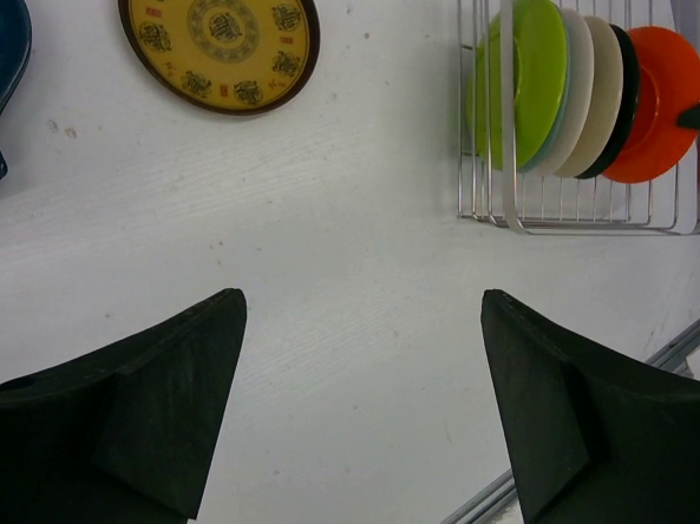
The left-right offset of the blue plate at 11,66 with respect to the end effector is 21.5 centimetres left.
Along the tool axis, the yellow plate at 223,28 sits beyond the tool tip by 28.3 centimetres.
Relative to my fingers, the yellow plate at 223,28 is on my left.
The Euclidean distance from the gripper fingertips to the lime green plate at 540,40 is 30.5 centimetres.
For the fingertips to be even with the blue plate at 11,66, the arm must advance 17.5 centimetres.
